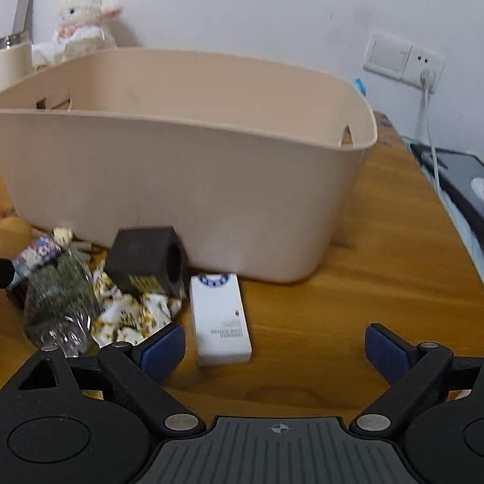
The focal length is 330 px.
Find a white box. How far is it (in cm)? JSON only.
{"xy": [222, 338], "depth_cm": 18.7}
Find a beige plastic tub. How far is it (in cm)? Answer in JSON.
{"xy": [241, 154], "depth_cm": 16.1}
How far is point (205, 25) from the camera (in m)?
0.54
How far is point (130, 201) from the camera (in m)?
0.19
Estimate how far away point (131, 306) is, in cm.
18.8
